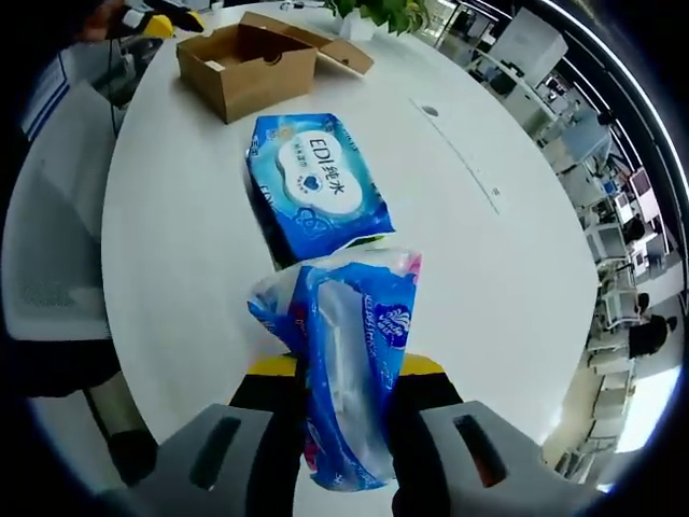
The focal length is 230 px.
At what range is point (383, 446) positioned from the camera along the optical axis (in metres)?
0.062

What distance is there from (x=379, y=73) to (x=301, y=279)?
542 mm

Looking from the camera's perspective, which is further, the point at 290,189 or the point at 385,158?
the point at 385,158

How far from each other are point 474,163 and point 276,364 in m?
0.442

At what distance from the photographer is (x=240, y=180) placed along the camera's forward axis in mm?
230

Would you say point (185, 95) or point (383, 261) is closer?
point (383, 261)

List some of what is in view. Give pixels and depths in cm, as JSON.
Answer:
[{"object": "brown cardboard shoe box", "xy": [245, 70], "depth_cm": 19.3}, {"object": "crinkly blue plastic pack", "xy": [342, 366], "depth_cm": 7.5}, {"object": "smooth white desk", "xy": [484, 269], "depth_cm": 27.3}]

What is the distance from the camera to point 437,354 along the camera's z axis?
0.711 feet

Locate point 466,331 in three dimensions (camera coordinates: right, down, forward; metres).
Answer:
(0.145, 0.092, 0.235)

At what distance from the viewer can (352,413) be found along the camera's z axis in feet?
0.222

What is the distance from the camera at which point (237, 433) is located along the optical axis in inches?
1.75

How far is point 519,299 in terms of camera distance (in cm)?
27.6

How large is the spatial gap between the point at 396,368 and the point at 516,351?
12.04 inches

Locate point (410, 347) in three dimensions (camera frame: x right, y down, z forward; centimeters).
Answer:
(6.7, 9.5, 21.3)

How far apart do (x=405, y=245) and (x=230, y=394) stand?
23.9cm

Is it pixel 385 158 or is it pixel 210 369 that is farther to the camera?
pixel 385 158

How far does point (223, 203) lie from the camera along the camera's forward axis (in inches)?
8.49

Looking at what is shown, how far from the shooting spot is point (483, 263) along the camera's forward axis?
0.276m
